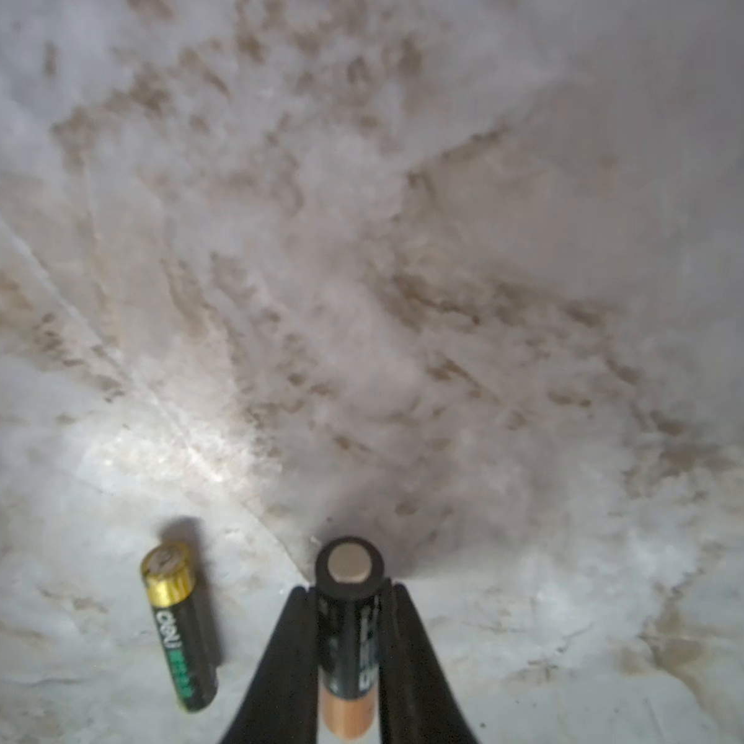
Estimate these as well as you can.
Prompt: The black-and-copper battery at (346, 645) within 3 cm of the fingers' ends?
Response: Yes.

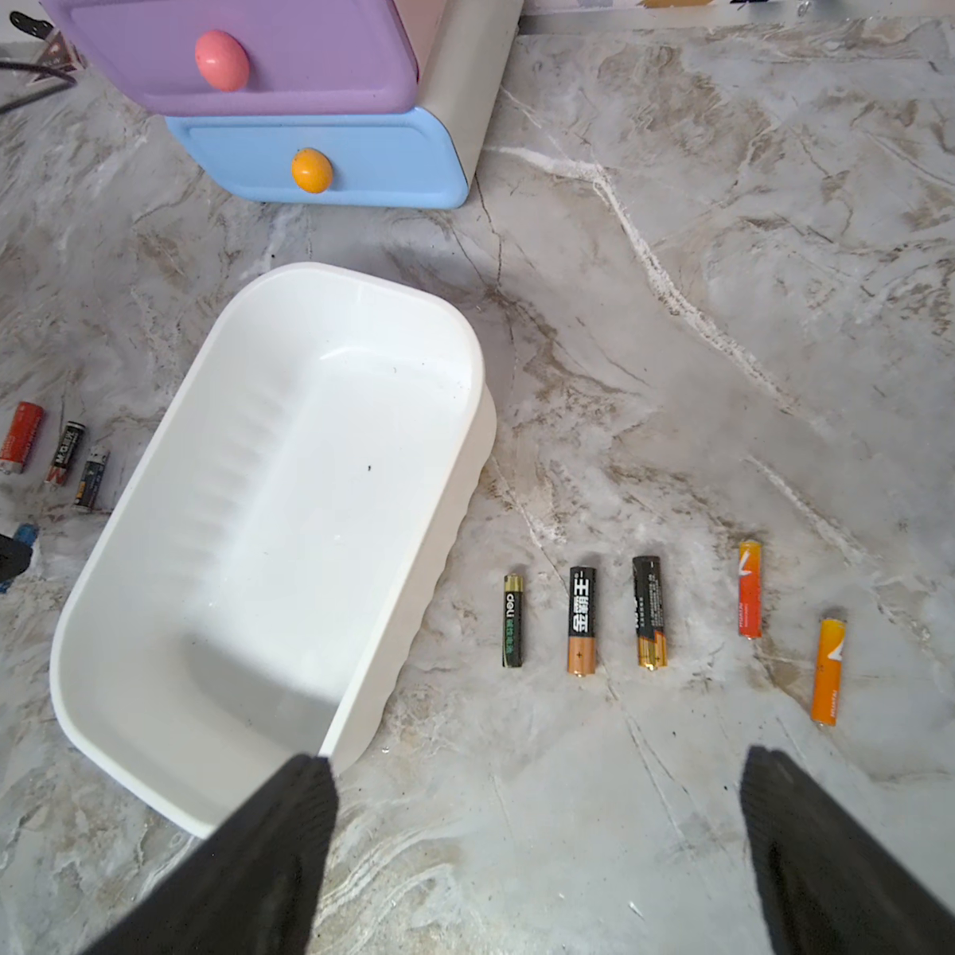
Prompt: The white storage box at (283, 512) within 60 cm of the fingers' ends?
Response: Yes.

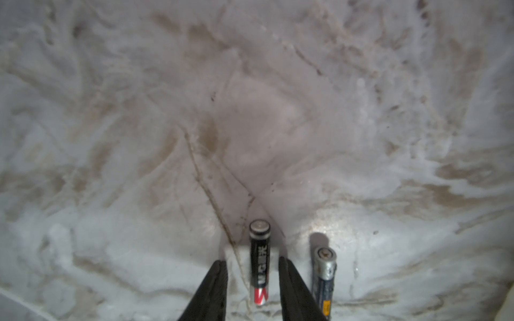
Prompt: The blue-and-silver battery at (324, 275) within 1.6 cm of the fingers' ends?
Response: No.

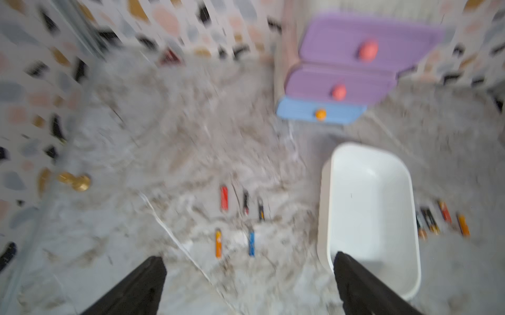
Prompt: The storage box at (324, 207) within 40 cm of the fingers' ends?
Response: Yes.

